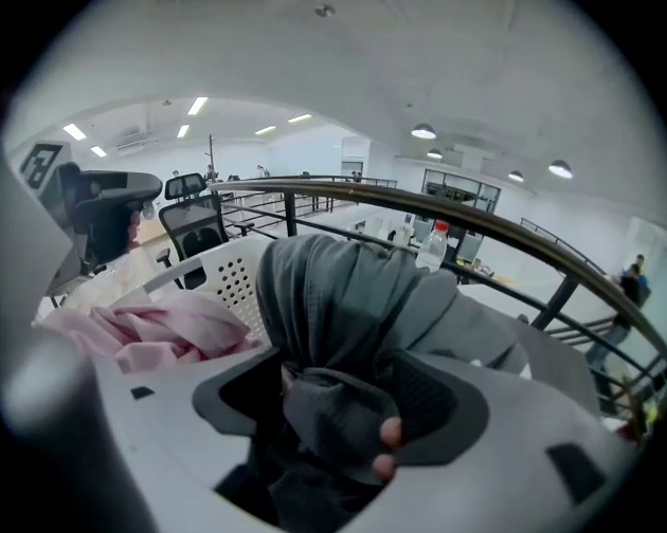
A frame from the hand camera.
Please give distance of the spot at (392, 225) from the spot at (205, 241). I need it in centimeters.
Just about 789.2 cm.
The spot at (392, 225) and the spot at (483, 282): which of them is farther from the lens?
The spot at (392, 225) lies farther out.
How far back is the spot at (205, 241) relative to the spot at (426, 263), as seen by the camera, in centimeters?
77.8 cm.
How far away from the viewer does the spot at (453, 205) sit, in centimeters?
It's about 45.5 cm away.
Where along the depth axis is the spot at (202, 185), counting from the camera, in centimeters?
About 104.0 cm.
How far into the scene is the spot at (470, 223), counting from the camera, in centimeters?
Depth: 43.6 cm.
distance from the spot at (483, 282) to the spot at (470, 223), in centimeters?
I get 24.8 cm.
